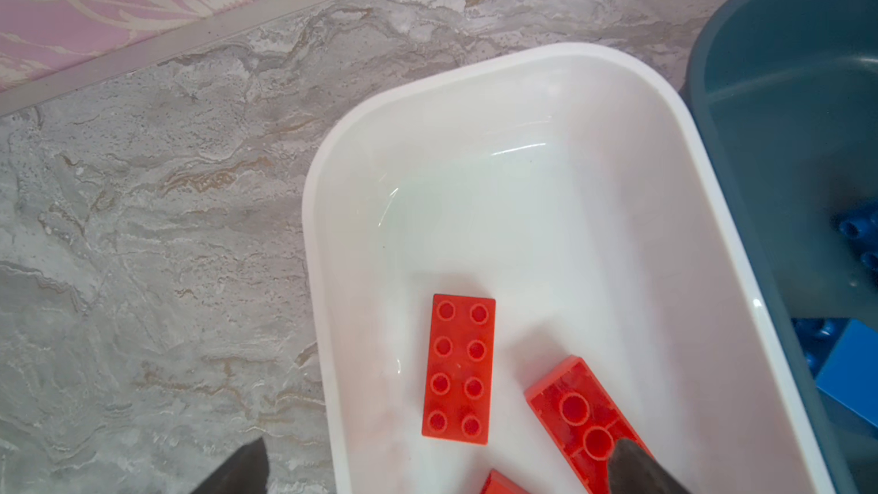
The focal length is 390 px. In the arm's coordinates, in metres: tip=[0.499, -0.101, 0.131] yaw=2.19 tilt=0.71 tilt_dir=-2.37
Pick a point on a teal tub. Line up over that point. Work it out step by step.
Teal tub: pixel (839, 91)
Spot straight below the gripper: (458, 403)
Error right in the image ≈ 0.205 m
Error up in the image ≈ 0.146 m
Image right, in the arm's axes = (cos(yaw), sin(yaw)) = (cos(2.19), sin(2.19)) = (-0.580, 0.814)
Image up, in the arm's axes = (-sin(yaw), cos(yaw)) = (-0.814, -0.580)
Move = error right × image right + error up × image up = 0.205 × (-0.580, 0.814) + 0.146 × (-0.814, -0.580) = (-0.238, 0.082) m
Target = tip + move = (0.499, -0.101) + (-0.238, 0.082) = (0.261, -0.019) m
Distance to move = √((-0.238)² + 0.082²) = 0.252 m
Already lined up (within 0.02 m)? 0.252 ≥ 0.02, so no
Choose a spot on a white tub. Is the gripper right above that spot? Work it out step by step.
White tub: pixel (517, 180)
Spot straight below the gripper: (458, 403)
Error right in the image ≈ 0.034 m
Error up in the image ≈ 0.108 m
Image right, in the arm's axes = (cos(yaw), sin(yaw)) = (cos(2.19), sin(2.19)) = (-0.580, 0.814)
Image up, in the arm's axes = (-sin(yaw), cos(yaw)) = (-0.814, -0.580)
Move = error right × image right + error up × image up = 0.034 × (-0.580, 0.814) + 0.108 × (-0.814, -0.580) = (-0.108, -0.035) m
Target = tip + move = (0.499, -0.101) + (-0.108, -0.035) = (0.391, -0.136) m
Distance to move = √((-0.108)² + (-0.035)²) = 0.114 m
Lined up (within 0.02 m)? 0.114 ≥ 0.02, so no
